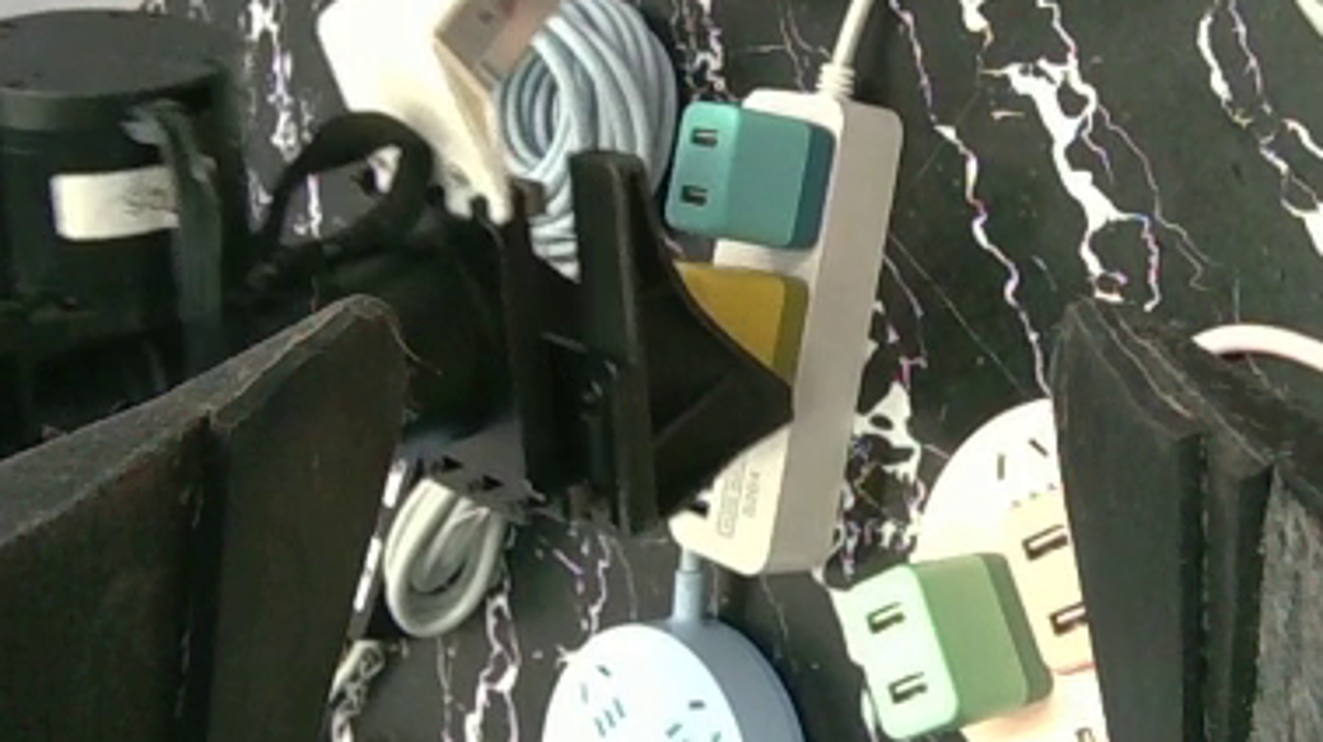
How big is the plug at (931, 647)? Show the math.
Physical size ~ 4.7 cm
Edge pixels: (861, 675), (1021, 613)
Apparent size = sqrt((1021 - 861)**2 + (675 - 613)**2) = 172 px
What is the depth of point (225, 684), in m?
0.101
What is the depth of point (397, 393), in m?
0.148
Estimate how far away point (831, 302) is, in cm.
45.0
